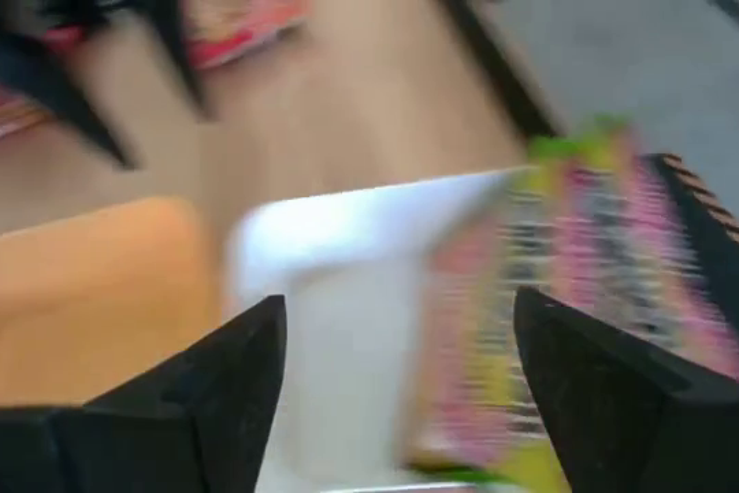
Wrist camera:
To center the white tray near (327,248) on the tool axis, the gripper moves 2.6 centimetres to the left and 4.7 centimetres down.
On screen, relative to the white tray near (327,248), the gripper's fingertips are lower.
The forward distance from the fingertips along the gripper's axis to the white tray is 17.5 centimetres.
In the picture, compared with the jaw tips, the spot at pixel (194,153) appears higher.
